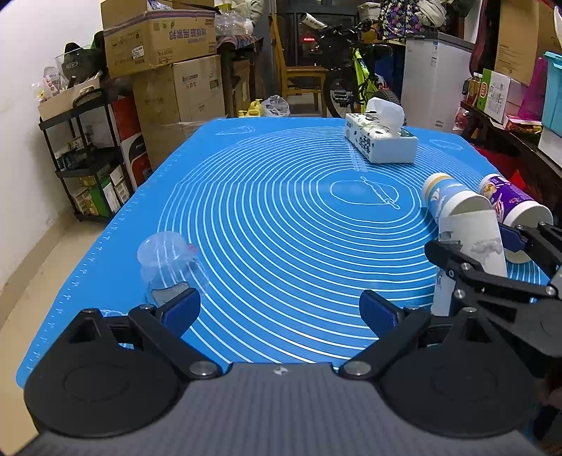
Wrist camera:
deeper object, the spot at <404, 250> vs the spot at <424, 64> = spot at <424, 64>
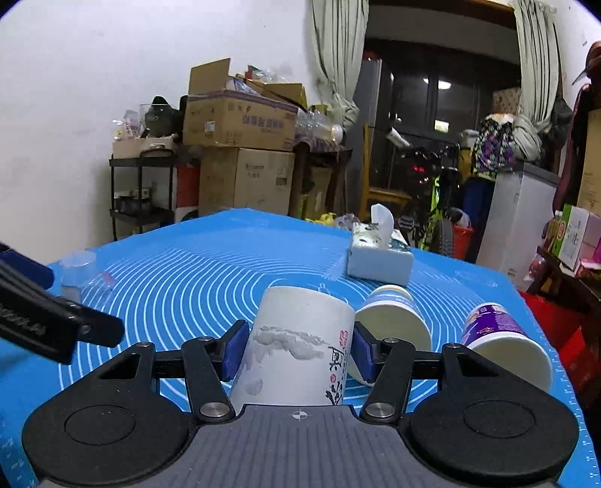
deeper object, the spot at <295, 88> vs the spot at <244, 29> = spot at <244, 29>
